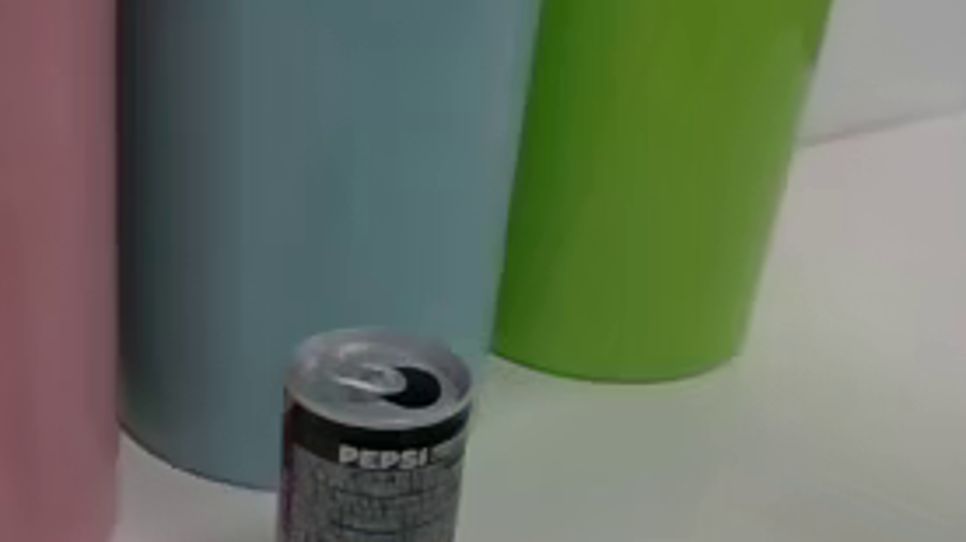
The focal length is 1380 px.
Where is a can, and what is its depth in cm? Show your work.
Position in the image: (369, 522)
Edge pixels: (276, 515), (458, 526)
Size in pixels = √((458 − 276)² + (526 − 515)²) = 182 px
True size ≈ 5.2 cm
Depth = focal length × true size / size in pixels = 1380 × 5.2 / 182 = 39.4 cm
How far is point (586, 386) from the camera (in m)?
0.596
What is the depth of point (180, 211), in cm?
45.6
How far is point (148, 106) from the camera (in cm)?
44.2
